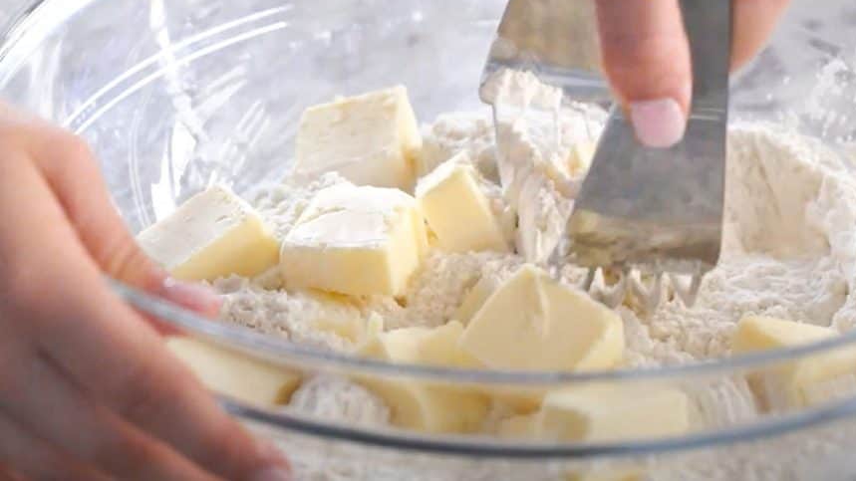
Q: How long would the butter cube at column 542, row 327 be if I held it up to a ruler? A rough figure will do.
A: 4 cm
Q: How far off is the stainless steel tool at column 627, row 177 from the butter cube at column 542, row 327? A rough figure will do.
A: 5 cm
